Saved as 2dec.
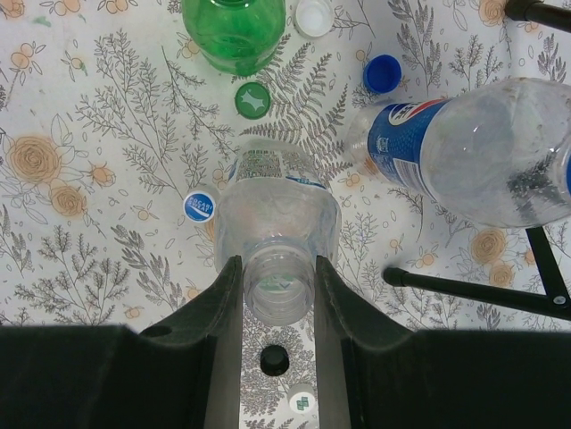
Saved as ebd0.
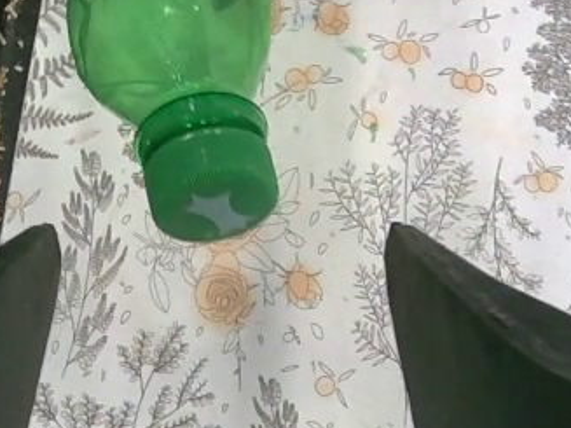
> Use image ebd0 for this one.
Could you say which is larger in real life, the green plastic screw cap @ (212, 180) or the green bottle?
green bottle
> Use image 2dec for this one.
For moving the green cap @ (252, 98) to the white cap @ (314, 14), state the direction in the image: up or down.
up
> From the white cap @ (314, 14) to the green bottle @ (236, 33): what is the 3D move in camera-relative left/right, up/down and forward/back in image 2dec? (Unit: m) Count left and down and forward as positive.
0.048, 0.071, -0.103
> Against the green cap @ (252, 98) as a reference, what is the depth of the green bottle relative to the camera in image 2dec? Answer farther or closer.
closer
